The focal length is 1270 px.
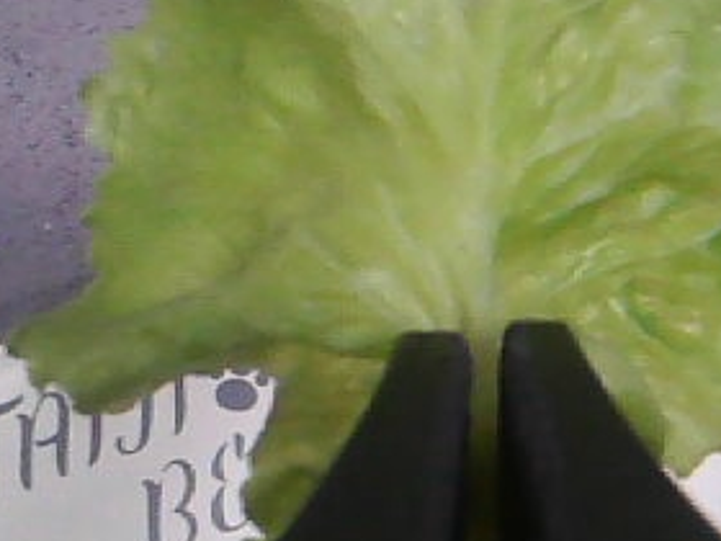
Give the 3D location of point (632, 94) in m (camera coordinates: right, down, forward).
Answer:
(0.029, -0.019, 0.135)

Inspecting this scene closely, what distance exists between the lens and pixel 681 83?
136 mm

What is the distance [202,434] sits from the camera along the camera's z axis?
1.532 feet

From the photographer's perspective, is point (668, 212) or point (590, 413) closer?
point (590, 413)

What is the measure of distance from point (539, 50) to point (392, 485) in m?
0.063

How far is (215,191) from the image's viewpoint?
147 mm

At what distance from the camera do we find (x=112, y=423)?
0.459 meters

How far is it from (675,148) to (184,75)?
5.8 centimetres

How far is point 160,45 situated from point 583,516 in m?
0.090

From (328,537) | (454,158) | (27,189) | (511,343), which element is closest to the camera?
(328,537)

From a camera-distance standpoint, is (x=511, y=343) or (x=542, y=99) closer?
(x=511, y=343)

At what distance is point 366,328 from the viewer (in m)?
0.130

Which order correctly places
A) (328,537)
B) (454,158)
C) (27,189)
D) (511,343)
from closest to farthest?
1. (328,537)
2. (511,343)
3. (454,158)
4. (27,189)

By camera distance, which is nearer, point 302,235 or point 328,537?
point 328,537

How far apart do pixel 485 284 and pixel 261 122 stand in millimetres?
34

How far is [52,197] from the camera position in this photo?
1.653 ft

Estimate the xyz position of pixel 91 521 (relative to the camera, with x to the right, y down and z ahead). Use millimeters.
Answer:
(-87, 81, 445)

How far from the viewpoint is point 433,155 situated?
13.4 centimetres

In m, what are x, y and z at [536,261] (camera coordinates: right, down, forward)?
(0.019, -0.001, 0.136)

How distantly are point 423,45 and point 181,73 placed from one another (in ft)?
0.107

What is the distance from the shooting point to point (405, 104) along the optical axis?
135 mm

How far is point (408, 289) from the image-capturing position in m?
0.132

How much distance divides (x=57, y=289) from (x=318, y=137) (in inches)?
14.16
